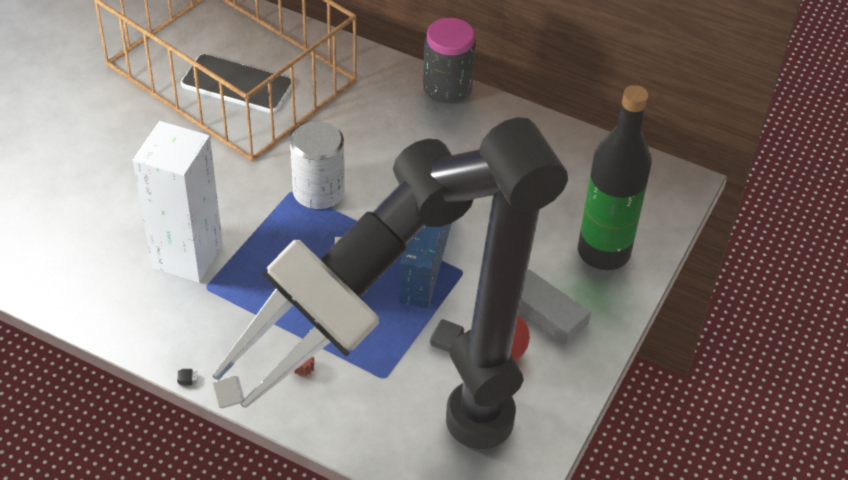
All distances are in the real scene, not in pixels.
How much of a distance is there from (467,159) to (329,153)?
49.6 cm

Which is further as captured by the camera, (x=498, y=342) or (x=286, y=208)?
(x=286, y=208)

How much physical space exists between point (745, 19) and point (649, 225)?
0.332 metres

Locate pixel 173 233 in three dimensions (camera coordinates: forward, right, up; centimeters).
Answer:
(185.9, -32.9, 0.9)

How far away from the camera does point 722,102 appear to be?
2.173m

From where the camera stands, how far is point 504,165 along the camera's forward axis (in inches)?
55.78

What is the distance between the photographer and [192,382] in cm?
181.5

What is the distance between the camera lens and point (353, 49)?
2.140 m

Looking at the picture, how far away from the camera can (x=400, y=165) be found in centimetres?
153.9

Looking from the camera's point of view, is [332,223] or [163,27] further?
[163,27]

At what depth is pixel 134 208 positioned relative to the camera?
2007mm

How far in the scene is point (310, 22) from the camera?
2276mm

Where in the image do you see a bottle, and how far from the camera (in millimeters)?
(616, 188), 1836 millimeters

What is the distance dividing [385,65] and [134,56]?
39.2 cm

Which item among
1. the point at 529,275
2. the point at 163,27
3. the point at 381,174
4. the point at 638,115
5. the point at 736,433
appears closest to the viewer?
the point at 638,115

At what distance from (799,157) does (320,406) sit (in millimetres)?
1628

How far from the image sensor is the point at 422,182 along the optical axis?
1510 millimetres

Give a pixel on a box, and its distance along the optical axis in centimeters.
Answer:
[179, 200], 180.1 centimeters

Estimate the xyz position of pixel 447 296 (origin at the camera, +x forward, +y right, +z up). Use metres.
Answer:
(1.923, 0.032, -0.077)
